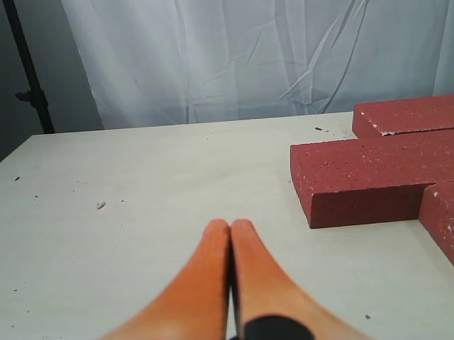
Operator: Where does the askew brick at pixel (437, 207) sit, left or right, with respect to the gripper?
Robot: Right, as far as I can tell.
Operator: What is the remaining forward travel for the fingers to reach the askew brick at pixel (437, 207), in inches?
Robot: 8.5 in more.
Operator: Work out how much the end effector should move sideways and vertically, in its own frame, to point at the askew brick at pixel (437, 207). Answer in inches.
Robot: It's 8.3 in right and 4.1 in down.
